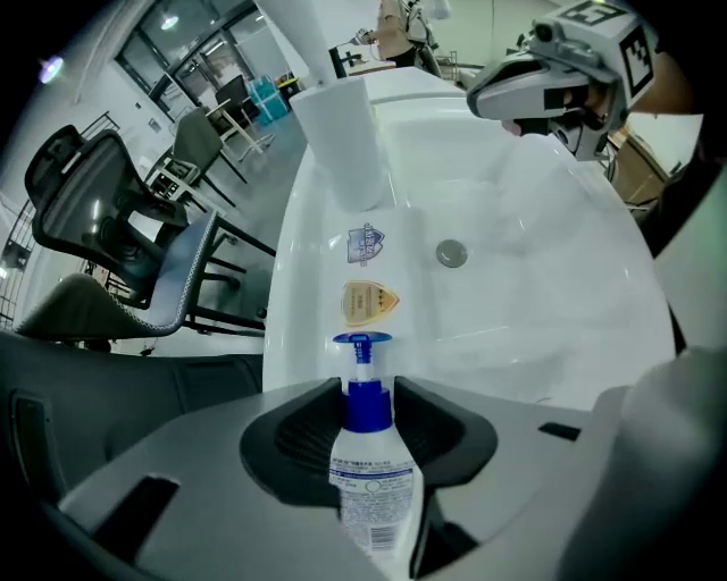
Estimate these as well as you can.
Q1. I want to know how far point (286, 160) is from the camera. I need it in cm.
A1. Roughly 128.2 centimeters from the viewpoint.

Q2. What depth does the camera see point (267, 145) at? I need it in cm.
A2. About 160.1 centimeters from the camera.

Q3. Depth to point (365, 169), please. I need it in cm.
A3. Depth: 12.8 centimeters.

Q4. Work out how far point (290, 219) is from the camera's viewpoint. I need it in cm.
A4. Looks like 15.0 centimeters.

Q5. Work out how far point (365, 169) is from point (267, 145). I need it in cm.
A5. It comes to 261.9 centimeters.

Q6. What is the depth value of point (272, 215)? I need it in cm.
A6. Maybe 102.6 centimeters.

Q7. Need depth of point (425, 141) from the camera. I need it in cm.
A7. Roughly 20.1 centimeters.

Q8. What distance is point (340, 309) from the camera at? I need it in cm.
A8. It's about 13.8 centimeters away.

